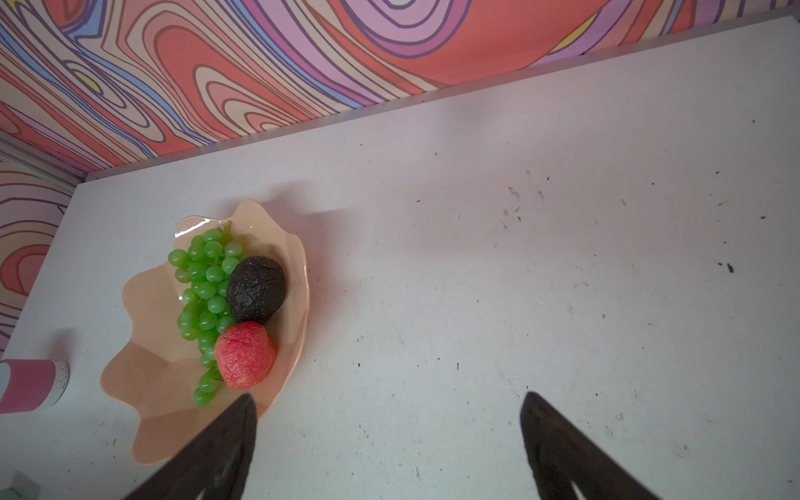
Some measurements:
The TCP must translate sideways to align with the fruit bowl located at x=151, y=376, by 260 millimeters to the left.
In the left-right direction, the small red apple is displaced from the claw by 132 millimeters to the left.
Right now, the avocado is 237 millimeters from the gripper tips.
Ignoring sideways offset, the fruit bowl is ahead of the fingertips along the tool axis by 162 millimeters.
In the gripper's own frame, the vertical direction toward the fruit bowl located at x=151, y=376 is down.
